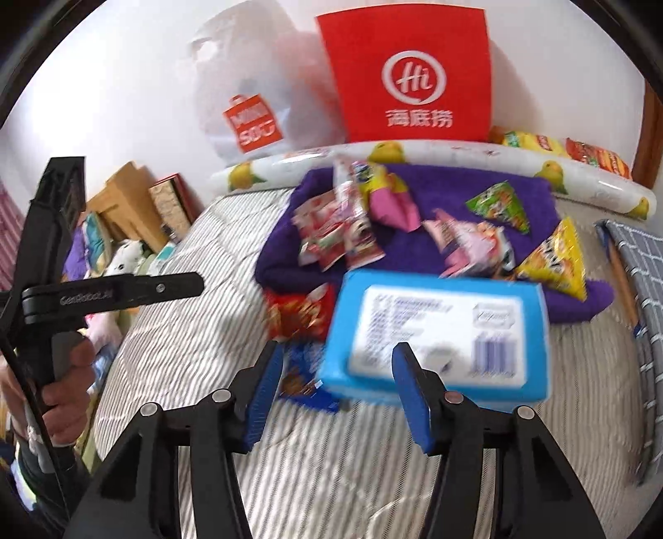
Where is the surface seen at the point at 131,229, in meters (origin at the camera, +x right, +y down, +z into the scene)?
(-0.866, -0.222, 0.804)

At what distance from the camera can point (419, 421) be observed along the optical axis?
68 millimetres

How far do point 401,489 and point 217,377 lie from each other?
0.201 metres

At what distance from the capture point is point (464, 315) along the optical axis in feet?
0.501

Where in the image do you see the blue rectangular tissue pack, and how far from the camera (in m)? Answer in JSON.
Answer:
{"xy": [439, 336], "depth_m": 0.149}

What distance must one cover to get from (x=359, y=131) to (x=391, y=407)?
37.5 centimetres

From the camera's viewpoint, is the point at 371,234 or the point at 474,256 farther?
the point at 371,234

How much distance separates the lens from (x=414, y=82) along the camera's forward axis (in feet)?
0.840

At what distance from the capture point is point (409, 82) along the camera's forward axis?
25.9 cm

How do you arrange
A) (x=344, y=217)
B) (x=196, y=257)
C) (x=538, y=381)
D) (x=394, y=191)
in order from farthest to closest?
1. (x=196, y=257)
2. (x=394, y=191)
3. (x=344, y=217)
4. (x=538, y=381)

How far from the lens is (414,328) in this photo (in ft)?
0.514

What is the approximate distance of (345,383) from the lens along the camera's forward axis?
151 mm

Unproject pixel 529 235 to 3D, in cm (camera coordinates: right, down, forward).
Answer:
(22.8, -5.5, 23.6)

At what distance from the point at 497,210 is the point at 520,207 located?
30 millimetres

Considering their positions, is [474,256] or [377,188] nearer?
[474,256]

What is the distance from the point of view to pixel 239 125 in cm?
34.7

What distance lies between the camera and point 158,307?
0.316m

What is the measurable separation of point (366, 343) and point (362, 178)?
18.9 centimetres
